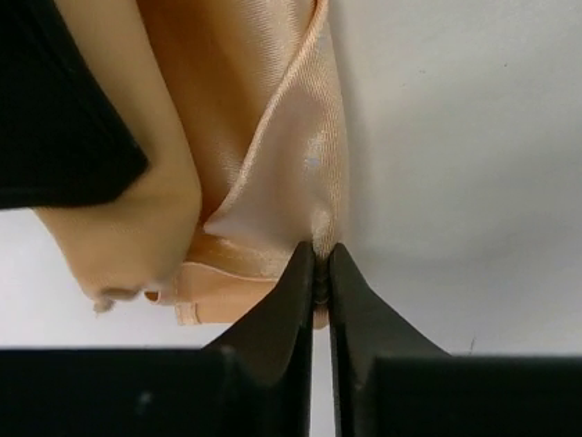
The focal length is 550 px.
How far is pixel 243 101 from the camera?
0.453ft

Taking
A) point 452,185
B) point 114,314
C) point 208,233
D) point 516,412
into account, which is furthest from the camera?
point 114,314

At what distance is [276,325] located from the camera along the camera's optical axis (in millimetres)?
93

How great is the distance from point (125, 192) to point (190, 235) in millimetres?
22

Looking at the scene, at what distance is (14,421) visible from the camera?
0.03 m

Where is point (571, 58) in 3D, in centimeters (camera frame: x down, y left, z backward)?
(-3.3, -5.8, -10.6)

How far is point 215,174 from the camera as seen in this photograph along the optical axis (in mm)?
149

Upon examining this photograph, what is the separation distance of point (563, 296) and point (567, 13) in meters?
0.07

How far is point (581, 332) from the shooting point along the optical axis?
13.2 centimetres

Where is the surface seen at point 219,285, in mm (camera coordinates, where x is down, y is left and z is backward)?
(20, 21, -168)

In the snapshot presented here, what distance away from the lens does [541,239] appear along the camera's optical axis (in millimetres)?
126

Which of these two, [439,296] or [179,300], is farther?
[179,300]

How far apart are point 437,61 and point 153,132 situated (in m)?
0.07

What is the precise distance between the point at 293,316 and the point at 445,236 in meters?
0.06

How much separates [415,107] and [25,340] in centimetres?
23.5

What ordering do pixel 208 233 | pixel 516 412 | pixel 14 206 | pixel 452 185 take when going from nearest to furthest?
pixel 516 412
pixel 14 206
pixel 452 185
pixel 208 233

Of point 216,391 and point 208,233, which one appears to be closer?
point 216,391

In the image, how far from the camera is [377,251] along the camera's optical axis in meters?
0.15

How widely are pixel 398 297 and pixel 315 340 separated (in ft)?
0.12

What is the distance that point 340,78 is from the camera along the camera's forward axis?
13.3cm

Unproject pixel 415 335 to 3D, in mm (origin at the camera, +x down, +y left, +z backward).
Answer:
(19, -20, -88)

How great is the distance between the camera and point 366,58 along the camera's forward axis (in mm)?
128

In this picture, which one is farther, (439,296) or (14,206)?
(439,296)
